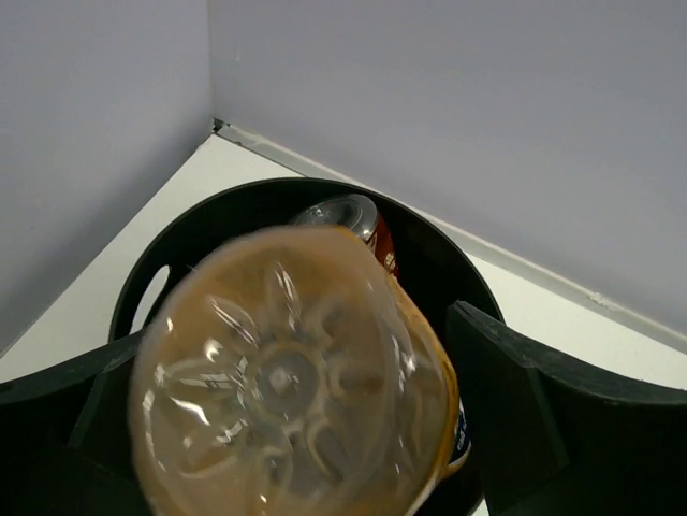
- How much do the fingers need to go left or right to get in line with the bin near (269, 198)? Use a full sentence.
- The sideways correction needed to align the end effector with the bin near (269, 198) is 1.5 inches to the left.
- How far to go forward till I'm level with the bin near (269, 198)? Use a full sentence.
- The axial distance from the jaws to the bin near (269, 198) is 4.1 inches.
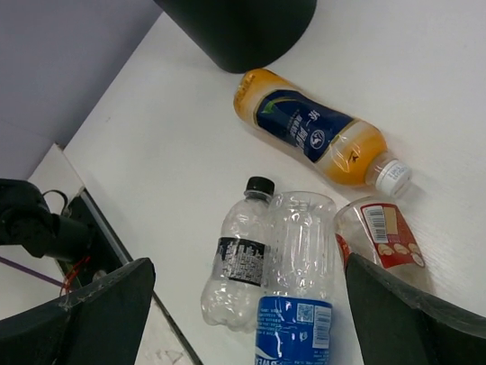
- How much do the fingers need to go left or right to get in line with the red-label bottle near (386, 236)? Use a full sentence.
- The sideways correction needed to align the end effector with the red-label bottle near (386, 236) is 4.0 inches to the right.
- How far to go forward till I'm level with the red-label bottle near (386, 236)? Use a full sentence.
- The axial distance from the jaws to the red-label bottle near (386, 236) is 3.3 inches.
